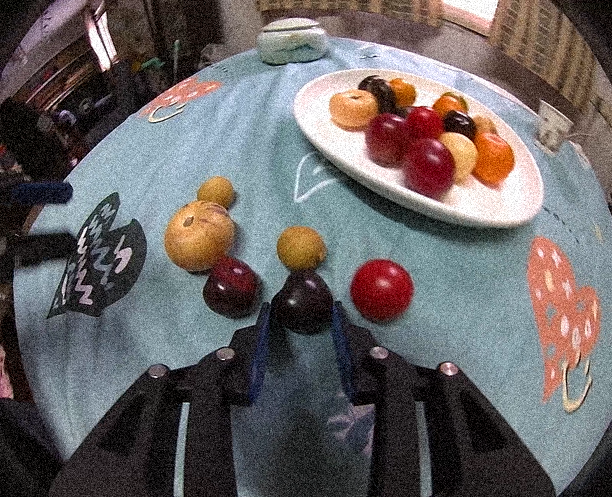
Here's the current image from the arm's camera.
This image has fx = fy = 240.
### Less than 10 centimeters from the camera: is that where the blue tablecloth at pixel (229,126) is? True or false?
False.

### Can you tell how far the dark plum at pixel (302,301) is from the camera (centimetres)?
Roughly 11 centimeters.

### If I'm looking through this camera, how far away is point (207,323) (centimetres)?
Roughly 12 centimeters.

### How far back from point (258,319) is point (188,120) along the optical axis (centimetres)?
Roughly 13 centimeters.

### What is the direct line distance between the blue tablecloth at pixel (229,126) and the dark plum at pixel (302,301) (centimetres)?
Roughly 21 centimeters.

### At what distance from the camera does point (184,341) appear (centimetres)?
Roughly 12 centimeters.

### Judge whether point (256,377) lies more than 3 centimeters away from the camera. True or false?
True.

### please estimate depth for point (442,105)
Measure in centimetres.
Roughly 16 centimeters.

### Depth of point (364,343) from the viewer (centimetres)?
Roughly 8 centimeters.

